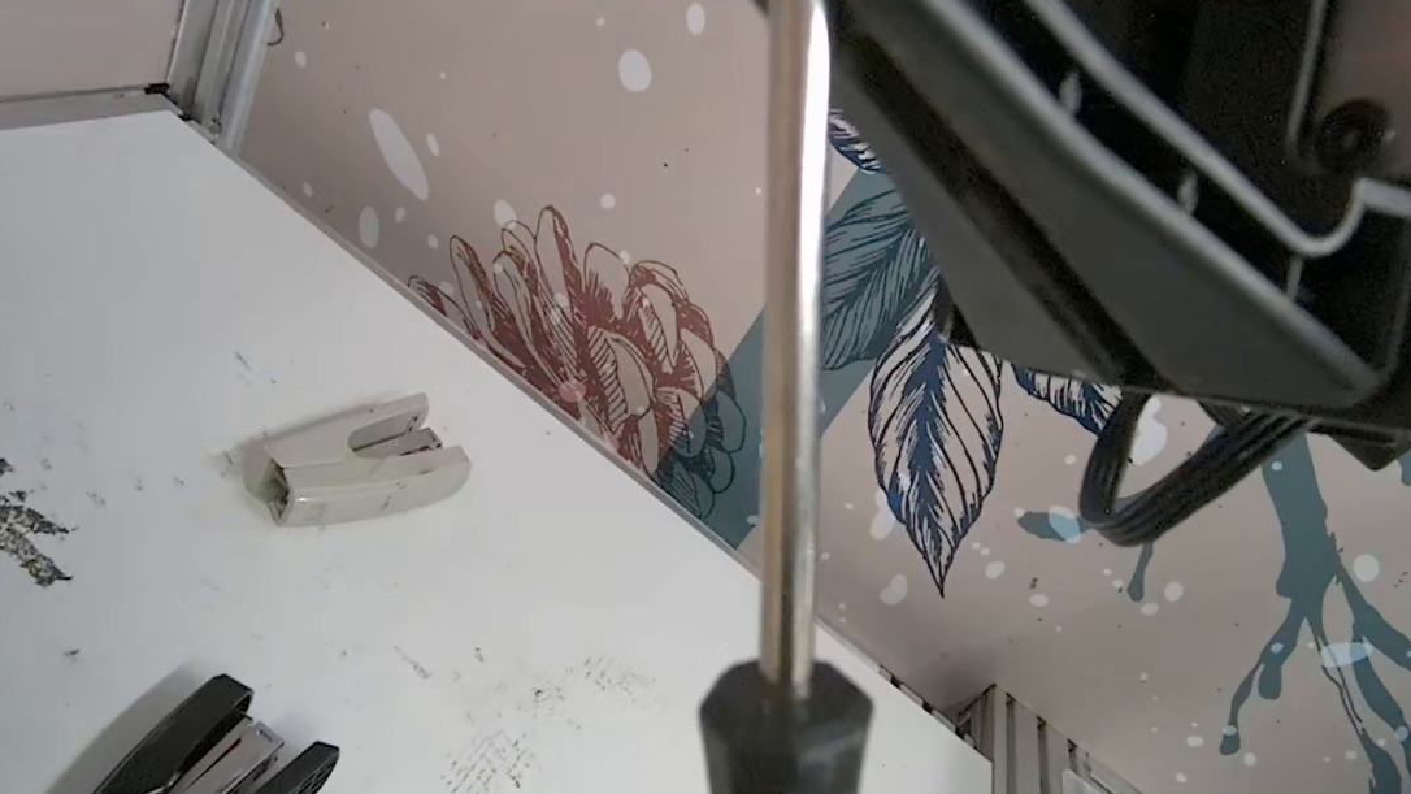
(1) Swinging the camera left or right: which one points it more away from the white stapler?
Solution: Right
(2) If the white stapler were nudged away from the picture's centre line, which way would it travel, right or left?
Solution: Left
